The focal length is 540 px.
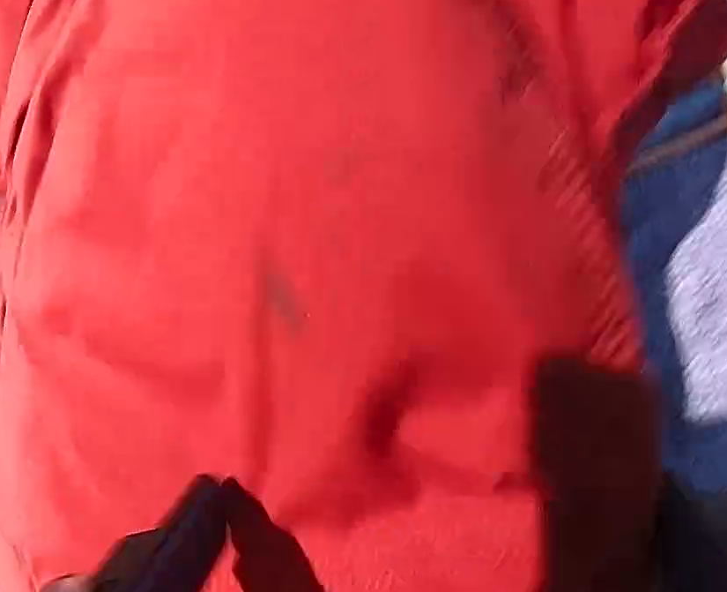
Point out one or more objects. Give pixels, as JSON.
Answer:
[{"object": "red jacket", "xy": [296, 282]}]

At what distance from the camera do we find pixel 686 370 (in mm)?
151

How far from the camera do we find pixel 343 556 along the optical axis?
0.313 feet

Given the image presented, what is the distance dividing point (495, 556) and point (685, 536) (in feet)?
0.111

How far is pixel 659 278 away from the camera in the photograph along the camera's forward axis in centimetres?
16.2

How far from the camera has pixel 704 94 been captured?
15.9cm

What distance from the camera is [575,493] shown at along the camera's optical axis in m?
0.082

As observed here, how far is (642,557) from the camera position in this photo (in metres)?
0.082

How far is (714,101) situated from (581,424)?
148 millimetres

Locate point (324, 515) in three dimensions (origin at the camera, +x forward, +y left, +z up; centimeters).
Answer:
(9.9, 0.8, -4.2)

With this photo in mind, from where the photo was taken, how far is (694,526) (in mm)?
72

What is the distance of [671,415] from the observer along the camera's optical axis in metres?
0.151

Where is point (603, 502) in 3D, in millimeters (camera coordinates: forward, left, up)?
(82, -41, -36)
